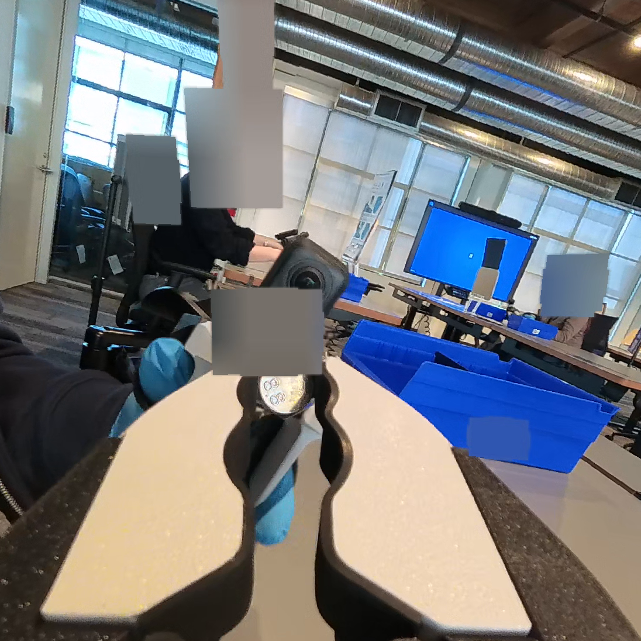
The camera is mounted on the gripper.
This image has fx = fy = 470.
Estimate the distance that separates point (157, 47) and point (309, 424). In mm, please. Digits only.
6126
which of point (513, 107) and point (164, 341) does the camera see from farther away
point (513, 107)
Please report the distance between the lens and point (157, 47). In mm, please. Digits only.
5331
How distant is point (513, 107) from point (87, 185), in mm? Digits only.
4178
How far does point (87, 185) lie from the point of view of this shot, in mm? Digits only.
4361
I want to know how far point (341, 620) is from the camera. In mm, please. Digits only.
67
Roughly how far is point (341, 620) from point (164, 341) in the actual scene, in mm? Digits only.
177
Of the two, point (393, 409) and point (309, 424), which is closest to the camera?
point (393, 409)
